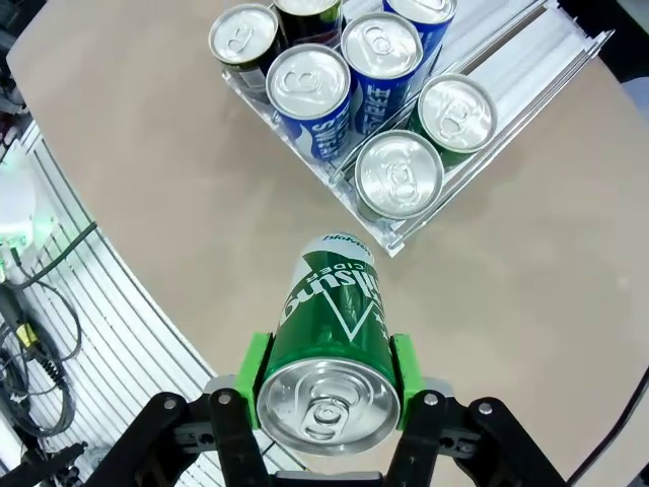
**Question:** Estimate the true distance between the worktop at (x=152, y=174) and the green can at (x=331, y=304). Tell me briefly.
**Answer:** approx 31.7 centimetres

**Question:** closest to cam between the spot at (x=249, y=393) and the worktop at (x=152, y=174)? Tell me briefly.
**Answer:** Looks like the spot at (x=249, y=393).

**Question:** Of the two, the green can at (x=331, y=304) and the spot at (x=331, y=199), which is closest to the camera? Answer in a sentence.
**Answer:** That's the green can at (x=331, y=304).

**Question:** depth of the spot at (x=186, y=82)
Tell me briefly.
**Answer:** Estimated at 35.6 centimetres.

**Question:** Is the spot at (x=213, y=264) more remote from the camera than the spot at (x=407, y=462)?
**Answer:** yep

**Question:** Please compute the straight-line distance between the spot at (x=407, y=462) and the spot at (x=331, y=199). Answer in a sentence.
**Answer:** I get 29.1 centimetres.

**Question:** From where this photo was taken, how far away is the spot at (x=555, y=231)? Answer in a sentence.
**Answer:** I'd estimate 33.2 centimetres.

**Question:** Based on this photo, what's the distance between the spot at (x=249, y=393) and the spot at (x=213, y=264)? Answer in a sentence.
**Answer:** That's roughly 27.3 centimetres.

